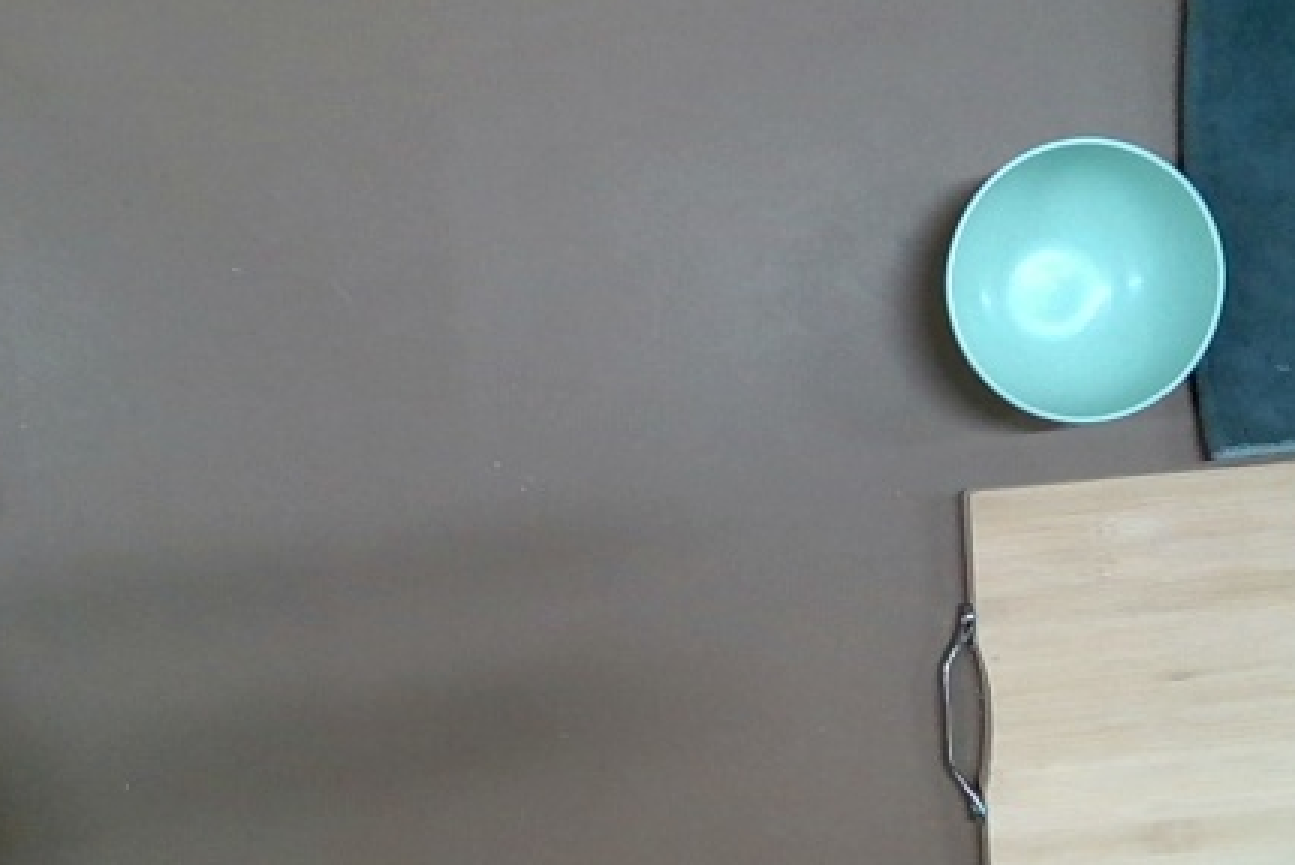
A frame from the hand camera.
Suppose you trimmed away the right half of the picture. Would most of the cutting board at <1230, 691> remain?
no
Which half of the picture would contain the cutting board at <1230, 691>, left or right, after a flip that keeps the top and bottom edges where they are?
left
To drop the green bowl at <1088, 278> out of the shot soonest, which way should the camera pan, right or left?
left
